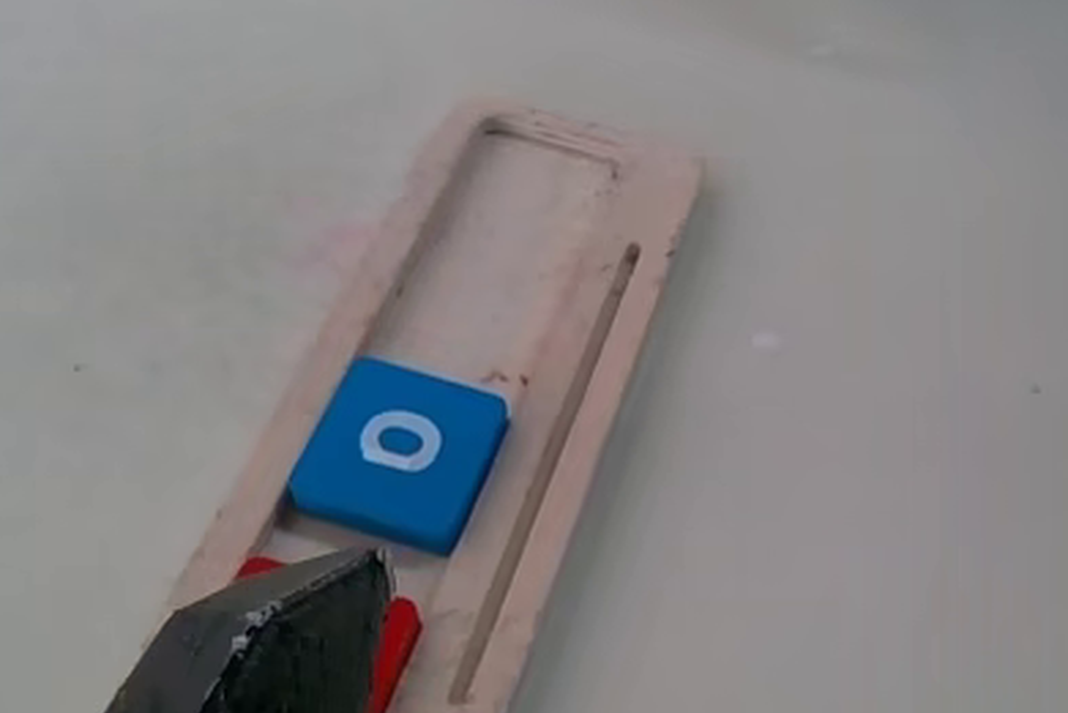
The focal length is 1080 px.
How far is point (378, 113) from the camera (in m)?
0.245
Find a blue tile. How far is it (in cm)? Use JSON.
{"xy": [405, 441], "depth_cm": 19.5}
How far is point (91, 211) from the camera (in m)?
0.223
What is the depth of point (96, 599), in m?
0.183
